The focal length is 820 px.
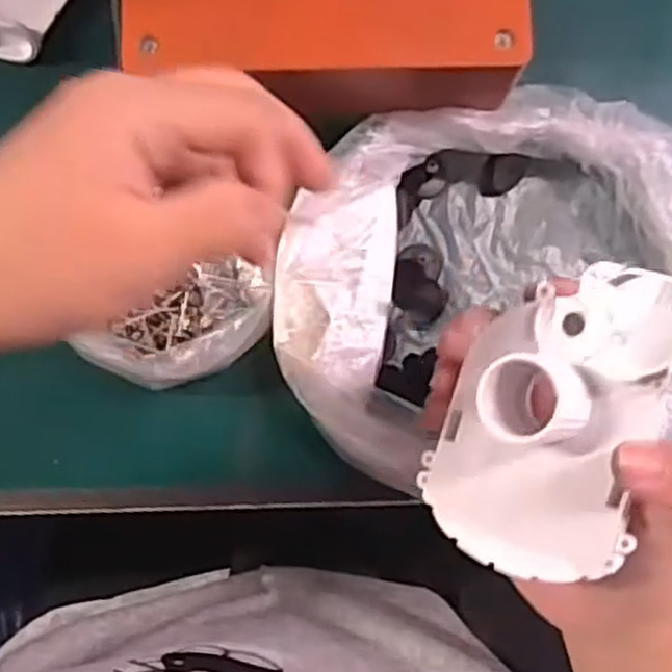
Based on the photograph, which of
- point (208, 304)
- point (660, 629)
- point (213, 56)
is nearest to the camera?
point (660, 629)

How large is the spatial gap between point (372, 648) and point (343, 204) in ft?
0.61

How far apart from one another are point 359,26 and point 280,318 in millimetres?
115

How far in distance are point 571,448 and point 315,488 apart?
132mm

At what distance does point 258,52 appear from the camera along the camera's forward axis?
311mm

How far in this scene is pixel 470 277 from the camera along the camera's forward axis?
371mm

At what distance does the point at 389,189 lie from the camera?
1.124 feet

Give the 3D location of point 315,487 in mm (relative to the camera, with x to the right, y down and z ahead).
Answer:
(-9, 67, 359)

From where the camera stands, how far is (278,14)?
312 mm

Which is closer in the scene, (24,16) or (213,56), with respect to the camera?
(213,56)

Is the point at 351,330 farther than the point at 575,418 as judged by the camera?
Yes

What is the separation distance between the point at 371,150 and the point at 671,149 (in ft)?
0.40

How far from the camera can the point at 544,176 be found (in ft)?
1.24

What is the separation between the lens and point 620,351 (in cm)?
25.6

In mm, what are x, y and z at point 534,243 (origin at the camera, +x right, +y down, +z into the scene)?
(87, -40, 371)

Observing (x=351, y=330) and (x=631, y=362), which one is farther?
(x=351, y=330)

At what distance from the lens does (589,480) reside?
25.7cm

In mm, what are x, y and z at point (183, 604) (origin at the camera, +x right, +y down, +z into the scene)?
(-77, 135, 402)

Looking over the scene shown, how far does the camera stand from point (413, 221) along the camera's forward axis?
37.3 cm

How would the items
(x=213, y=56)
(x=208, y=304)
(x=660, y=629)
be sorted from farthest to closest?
(x=208, y=304), (x=213, y=56), (x=660, y=629)

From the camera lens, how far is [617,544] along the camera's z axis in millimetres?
253

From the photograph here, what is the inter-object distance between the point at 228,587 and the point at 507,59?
27.3 centimetres

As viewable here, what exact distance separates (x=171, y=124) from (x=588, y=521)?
0.17 m
